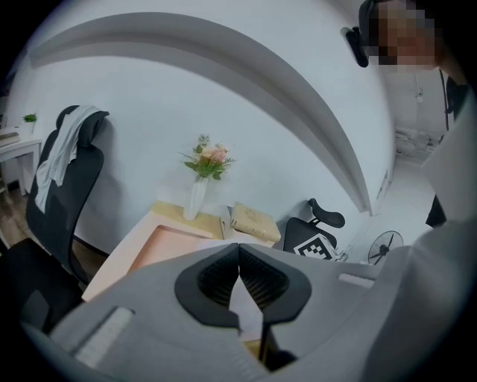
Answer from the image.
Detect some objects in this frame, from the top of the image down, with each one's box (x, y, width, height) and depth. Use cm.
1. pink flower bouquet: [183, 135, 52, 46]; 36.4 cm
2. white vase: [183, 175, 26, 46]; 43.9 cm
3. black office chair: [283, 198, 62, 62]; 70.6 cm
4. white desk: [82, 201, 192, 100]; 33.3 cm
5. beige book: [151, 201, 73, 39]; 53.8 cm
6. beige book: [230, 202, 51, 40]; 45.4 cm

